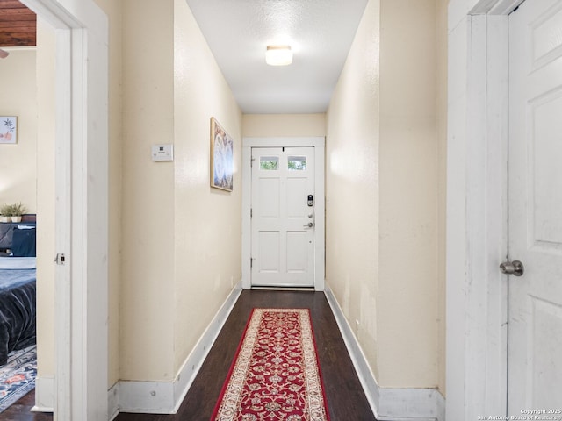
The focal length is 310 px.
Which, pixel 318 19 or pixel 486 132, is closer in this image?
pixel 486 132

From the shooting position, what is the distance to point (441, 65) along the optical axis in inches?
62.9

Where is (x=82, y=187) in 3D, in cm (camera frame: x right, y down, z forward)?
(-91, -11, 144)

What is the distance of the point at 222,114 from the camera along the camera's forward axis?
305cm

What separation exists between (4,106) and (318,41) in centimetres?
387

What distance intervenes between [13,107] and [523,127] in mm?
4994

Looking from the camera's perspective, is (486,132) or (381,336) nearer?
(486,132)

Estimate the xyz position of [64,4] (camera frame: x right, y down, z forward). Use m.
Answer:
(-0.89, -0.85, 1.29)

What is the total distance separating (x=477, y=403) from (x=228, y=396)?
125 cm

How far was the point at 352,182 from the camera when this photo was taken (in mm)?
2459

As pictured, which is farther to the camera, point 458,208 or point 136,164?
point 136,164

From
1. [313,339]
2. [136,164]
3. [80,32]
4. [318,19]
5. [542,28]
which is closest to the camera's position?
[542,28]

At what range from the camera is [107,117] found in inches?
63.0

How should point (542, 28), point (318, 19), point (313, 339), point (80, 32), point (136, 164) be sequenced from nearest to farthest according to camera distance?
1. point (542, 28)
2. point (80, 32)
3. point (136, 164)
4. point (318, 19)
5. point (313, 339)

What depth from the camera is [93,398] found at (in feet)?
4.79

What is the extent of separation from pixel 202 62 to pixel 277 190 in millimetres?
2241

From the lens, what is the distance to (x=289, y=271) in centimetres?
432

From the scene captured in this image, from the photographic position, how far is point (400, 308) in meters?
1.65

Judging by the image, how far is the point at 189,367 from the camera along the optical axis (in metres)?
1.93

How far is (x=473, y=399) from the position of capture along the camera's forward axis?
1333 millimetres

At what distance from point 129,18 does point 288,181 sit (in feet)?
9.32

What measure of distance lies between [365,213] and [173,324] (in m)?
1.31

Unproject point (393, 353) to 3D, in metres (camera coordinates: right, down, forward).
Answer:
(0.59, 0.75, 1.65)
